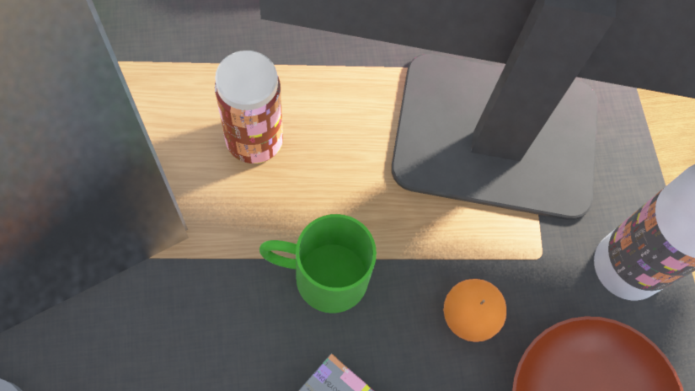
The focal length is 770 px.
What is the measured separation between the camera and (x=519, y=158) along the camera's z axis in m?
0.825

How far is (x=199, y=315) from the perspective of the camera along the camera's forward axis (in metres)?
0.761

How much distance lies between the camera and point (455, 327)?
0.734 metres

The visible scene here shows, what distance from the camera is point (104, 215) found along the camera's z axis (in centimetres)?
64.2

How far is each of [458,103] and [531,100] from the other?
0.492 ft

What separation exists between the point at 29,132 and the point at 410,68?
0.478 metres

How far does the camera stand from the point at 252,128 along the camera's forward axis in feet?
2.422

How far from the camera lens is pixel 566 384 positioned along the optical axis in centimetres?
75.3

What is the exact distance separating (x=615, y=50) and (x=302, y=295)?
371 mm

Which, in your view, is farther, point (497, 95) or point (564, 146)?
point (564, 146)

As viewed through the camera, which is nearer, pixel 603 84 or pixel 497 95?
pixel 497 95

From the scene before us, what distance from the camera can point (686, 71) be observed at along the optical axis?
0.671 m

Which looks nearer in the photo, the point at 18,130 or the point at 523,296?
the point at 18,130

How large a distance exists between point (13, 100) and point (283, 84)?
0.432m

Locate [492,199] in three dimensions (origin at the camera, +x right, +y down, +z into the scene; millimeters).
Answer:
(154, 4, 812)

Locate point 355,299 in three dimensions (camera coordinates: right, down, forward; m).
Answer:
(0.008, 0.101, 0.746)

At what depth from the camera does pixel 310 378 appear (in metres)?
0.716
